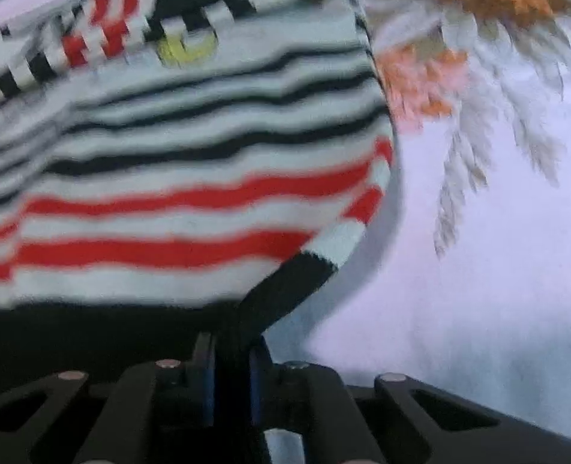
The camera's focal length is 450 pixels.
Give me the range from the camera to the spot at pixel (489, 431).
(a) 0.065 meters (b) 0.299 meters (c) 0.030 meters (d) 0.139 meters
a
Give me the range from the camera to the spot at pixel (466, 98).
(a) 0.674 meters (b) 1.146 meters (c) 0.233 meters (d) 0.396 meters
c
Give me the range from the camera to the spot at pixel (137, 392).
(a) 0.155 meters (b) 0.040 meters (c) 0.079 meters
c
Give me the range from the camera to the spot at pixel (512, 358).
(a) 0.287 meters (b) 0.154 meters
b
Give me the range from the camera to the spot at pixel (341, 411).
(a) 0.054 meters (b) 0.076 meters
b
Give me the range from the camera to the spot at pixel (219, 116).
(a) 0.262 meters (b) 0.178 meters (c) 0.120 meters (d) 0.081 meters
a
